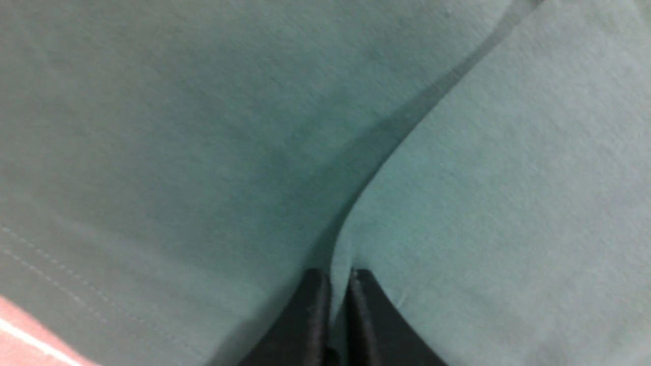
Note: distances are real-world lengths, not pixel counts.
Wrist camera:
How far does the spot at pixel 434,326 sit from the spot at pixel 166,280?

7.7 cm

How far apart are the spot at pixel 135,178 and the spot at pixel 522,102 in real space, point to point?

9.8 cm

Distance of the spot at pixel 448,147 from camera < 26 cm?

Yes

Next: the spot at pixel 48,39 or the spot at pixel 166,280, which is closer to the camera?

The spot at pixel 48,39

